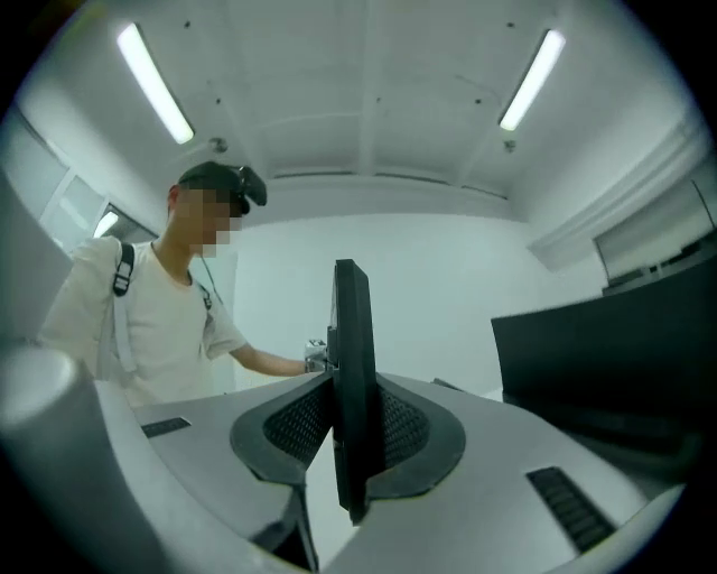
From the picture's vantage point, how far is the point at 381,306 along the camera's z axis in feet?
5.21

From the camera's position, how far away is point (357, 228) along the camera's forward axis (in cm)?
182.2

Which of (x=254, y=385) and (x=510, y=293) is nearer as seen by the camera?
(x=254, y=385)

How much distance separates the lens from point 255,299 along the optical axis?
1556mm

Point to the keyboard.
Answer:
(351, 370)

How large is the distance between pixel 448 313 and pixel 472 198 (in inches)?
84.65

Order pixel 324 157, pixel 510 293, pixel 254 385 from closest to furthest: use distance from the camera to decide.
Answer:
pixel 254 385 → pixel 510 293 → pixel 324 157

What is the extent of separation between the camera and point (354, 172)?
7.332 ft

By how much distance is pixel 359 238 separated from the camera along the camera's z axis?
5.859ft

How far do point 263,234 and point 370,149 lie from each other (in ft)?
5.75

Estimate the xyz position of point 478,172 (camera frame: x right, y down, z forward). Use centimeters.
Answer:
(203.9, -194.9, 214.8)

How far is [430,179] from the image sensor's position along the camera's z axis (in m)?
2.37

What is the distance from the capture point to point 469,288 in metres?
1.68

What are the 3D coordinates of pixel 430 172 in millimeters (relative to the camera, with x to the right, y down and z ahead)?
(1210, -1910, 2338)

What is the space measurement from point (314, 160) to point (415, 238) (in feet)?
5.99

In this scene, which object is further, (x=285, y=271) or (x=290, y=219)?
(x=290, y=219)

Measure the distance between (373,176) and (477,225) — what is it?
5.402ft

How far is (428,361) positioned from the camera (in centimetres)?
146.4
